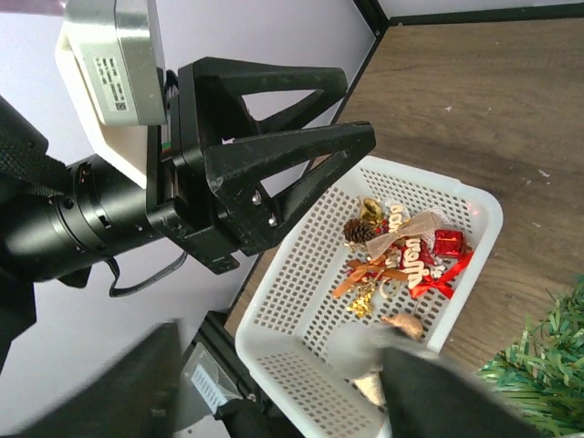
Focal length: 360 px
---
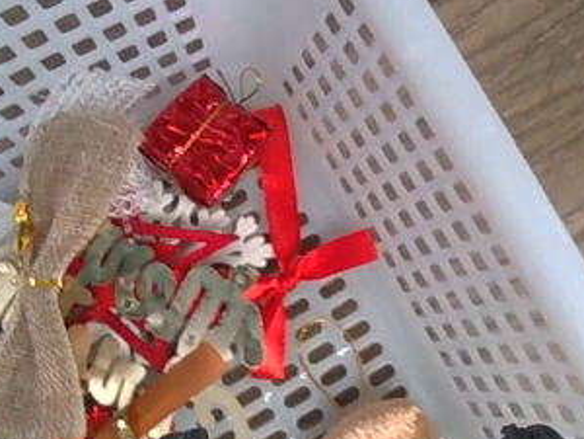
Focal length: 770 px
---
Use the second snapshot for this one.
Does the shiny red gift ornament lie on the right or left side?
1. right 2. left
2.

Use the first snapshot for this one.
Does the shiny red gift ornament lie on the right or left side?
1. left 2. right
2.

